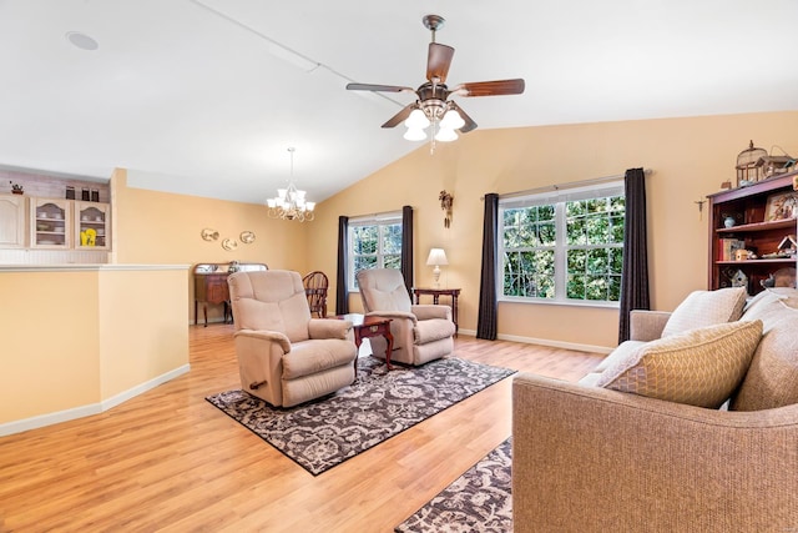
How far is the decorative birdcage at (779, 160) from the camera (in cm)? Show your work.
Edge pixels: (755, 164), (797, 164)
Physical size ≈ 33.2 cm
Apparent size = 797 - 755 = 42 px
Focal length ≈ 370 px
Depth = focal length × physical size / apparent size = 370 × 33.2 / 42 = 292.5 cm
